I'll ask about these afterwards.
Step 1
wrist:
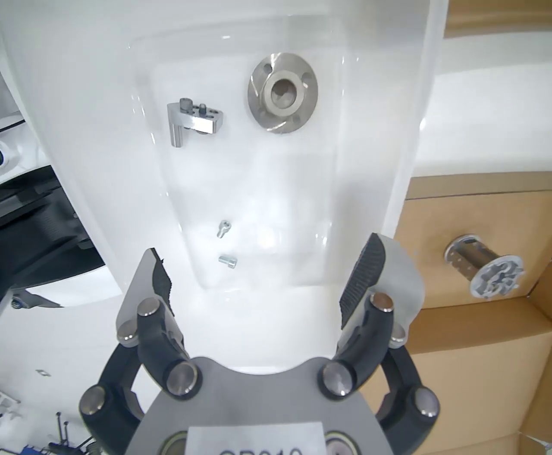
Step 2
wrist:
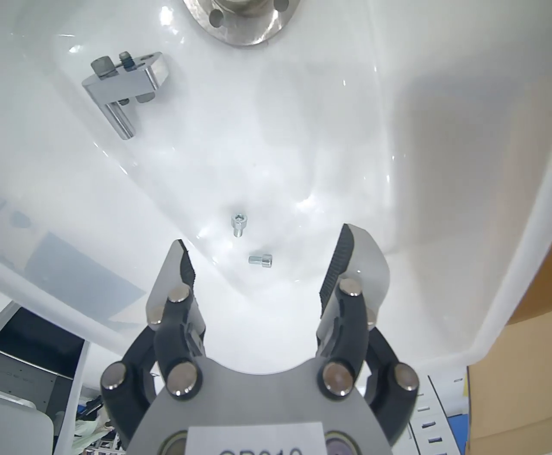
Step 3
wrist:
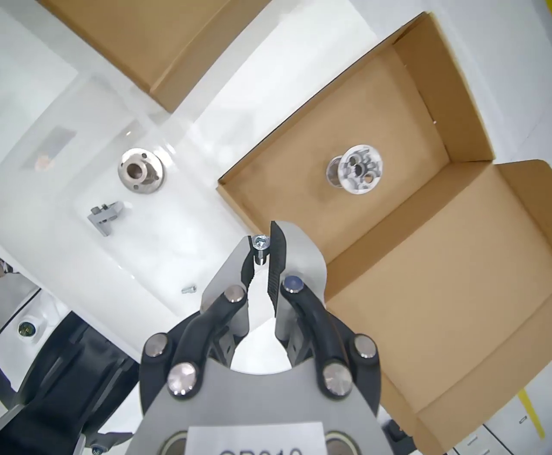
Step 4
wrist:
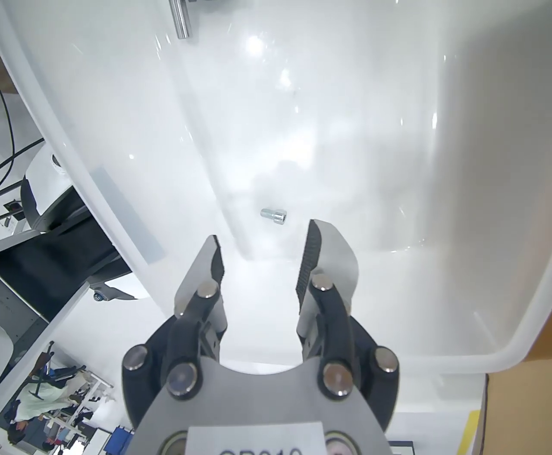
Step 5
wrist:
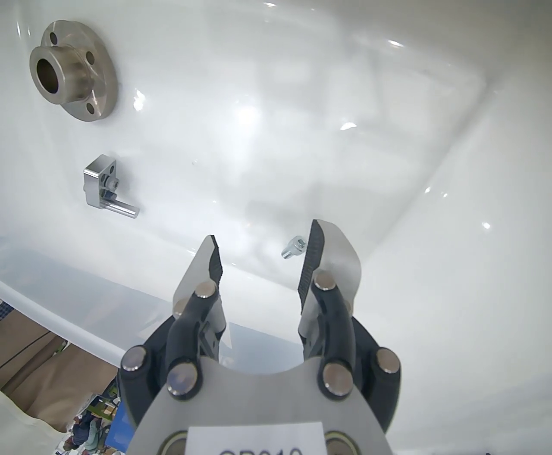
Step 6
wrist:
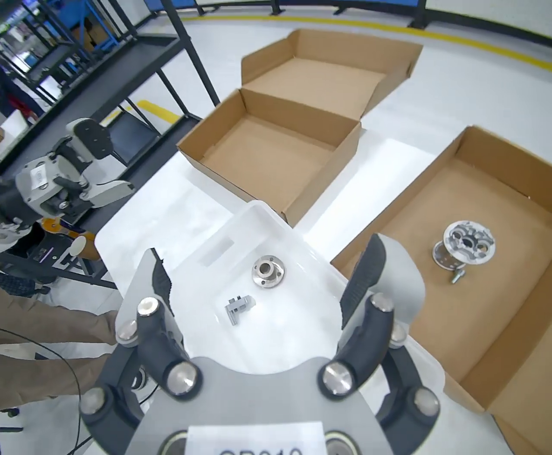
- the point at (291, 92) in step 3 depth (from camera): 28 cm
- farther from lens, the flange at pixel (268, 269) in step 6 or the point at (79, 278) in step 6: the point at (79, 278) in step 6
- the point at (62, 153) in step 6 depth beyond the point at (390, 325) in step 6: 18 cm
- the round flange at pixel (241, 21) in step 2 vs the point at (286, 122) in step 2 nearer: the round flange at pixel (241, 21) in step 2
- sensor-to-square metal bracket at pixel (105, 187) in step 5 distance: 16 cm
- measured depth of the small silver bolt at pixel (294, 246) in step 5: 16 cm
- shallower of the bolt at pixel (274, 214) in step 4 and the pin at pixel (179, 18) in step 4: the pin
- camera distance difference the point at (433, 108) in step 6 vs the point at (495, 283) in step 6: 82 cm
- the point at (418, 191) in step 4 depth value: 16 cm
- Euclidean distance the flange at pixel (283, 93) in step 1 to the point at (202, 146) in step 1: 9 cm
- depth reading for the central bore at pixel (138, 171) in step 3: 27 cm
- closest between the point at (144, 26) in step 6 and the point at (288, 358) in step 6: the point at (288, 358) in step 6
